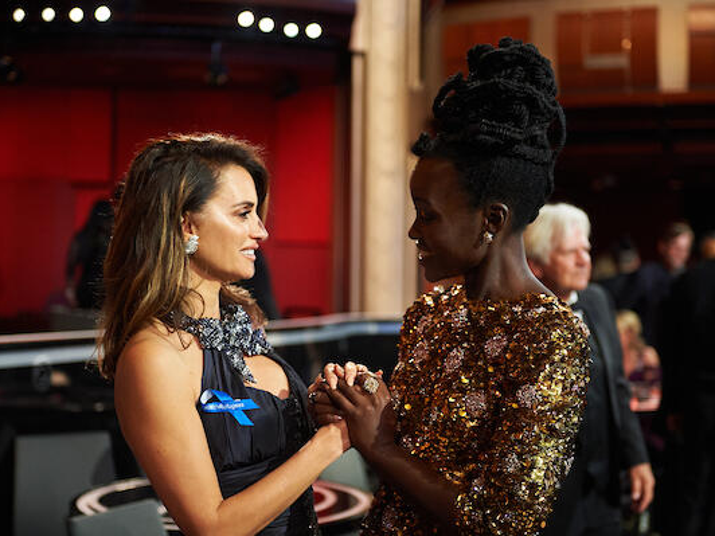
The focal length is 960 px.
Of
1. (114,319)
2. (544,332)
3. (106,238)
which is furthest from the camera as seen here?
(106,238)

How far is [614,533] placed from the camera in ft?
9.45

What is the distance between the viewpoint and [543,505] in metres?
1.30

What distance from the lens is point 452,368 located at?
1443 millimetres

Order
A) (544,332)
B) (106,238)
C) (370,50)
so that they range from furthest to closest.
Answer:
1. (370,50)
2. (106,238)
3. (544,332)

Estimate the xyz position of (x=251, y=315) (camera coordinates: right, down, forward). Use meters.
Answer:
(-0.22, 0.10, 1.97)

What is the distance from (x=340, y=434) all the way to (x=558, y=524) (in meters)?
1.15

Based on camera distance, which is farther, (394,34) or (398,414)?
(394,34)

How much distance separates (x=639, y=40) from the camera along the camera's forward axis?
29.5 ft

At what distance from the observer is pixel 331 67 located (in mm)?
8547

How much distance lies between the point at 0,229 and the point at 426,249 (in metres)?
9.24

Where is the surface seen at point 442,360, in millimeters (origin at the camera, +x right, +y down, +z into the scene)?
(131, 142, 1468)

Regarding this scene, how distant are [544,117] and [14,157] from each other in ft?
30.6

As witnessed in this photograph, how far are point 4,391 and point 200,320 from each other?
10.7 ft

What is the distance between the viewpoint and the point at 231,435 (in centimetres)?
166

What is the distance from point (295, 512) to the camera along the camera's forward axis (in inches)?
69.2

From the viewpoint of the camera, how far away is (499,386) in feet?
4.54

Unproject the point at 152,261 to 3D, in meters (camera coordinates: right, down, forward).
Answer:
(-0.35, -0.01, 1.65)

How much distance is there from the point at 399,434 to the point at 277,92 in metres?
8.49

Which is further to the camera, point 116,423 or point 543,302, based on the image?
point 116,423

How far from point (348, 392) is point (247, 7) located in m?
3.04

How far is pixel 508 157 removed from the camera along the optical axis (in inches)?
54.7

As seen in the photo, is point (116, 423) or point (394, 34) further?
point (394, 34)
